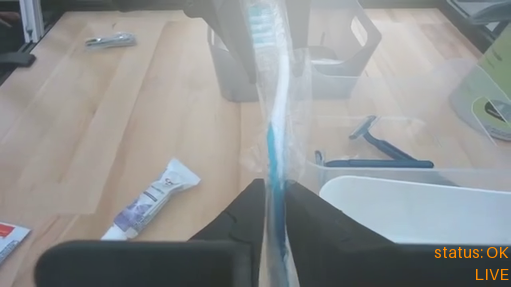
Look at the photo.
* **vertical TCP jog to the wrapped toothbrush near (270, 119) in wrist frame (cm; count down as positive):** -3
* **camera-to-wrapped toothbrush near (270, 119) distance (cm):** 11
